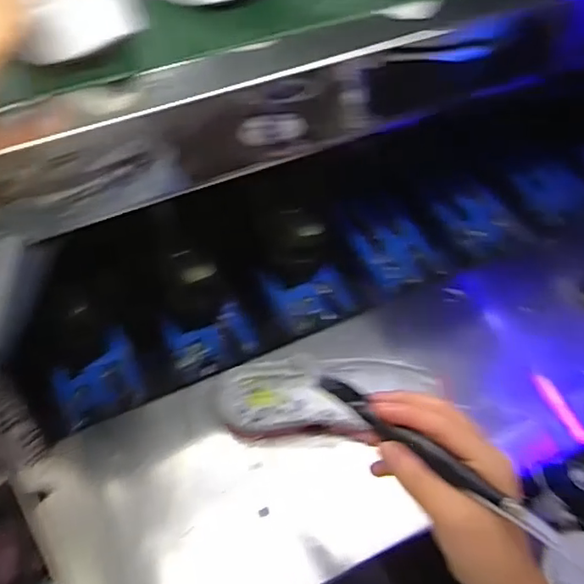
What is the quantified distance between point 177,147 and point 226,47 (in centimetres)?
43.2

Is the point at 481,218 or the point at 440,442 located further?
the point at 481,218

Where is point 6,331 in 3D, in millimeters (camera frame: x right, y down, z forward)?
(-159, 22, 330)

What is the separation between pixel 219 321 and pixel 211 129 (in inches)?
12.59

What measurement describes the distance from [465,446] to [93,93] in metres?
0.37

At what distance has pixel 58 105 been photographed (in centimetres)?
44.4

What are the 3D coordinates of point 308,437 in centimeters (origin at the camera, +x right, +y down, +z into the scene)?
(1.7, 15.3, 62.2)

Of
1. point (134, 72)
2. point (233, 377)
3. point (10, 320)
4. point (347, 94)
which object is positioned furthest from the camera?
point (347, 94)

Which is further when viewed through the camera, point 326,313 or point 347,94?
point 347,94

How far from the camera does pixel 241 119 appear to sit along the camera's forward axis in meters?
0.89

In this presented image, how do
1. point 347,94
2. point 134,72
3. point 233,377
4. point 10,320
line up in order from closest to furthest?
1. point 10,320
2. point 134,72
3. point 233,377
4. point 347,94

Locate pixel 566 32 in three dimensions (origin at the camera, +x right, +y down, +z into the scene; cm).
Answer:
(42.4, -40.1, 90.3)

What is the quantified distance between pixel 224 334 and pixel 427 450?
0.41 meters

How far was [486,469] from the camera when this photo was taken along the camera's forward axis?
1.175 feet

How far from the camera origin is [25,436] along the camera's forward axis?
56.7cm

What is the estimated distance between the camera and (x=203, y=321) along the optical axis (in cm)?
76.5

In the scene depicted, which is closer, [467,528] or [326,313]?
[467,528]

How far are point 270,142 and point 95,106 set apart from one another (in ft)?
1.54

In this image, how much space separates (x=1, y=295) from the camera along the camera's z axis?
328 mm

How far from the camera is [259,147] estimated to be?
0.91 m

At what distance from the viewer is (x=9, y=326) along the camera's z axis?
33.1 cm

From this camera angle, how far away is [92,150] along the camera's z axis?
811mm

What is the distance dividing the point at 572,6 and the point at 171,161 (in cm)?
65.3
